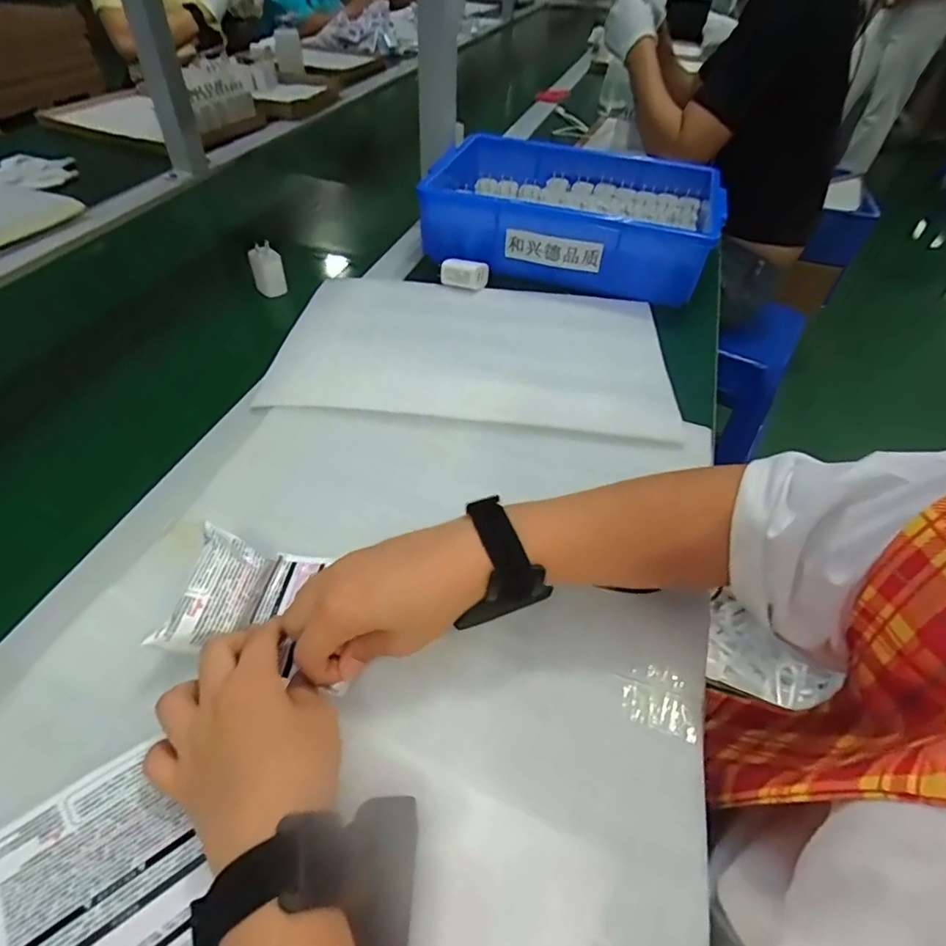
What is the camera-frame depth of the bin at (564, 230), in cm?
73.8
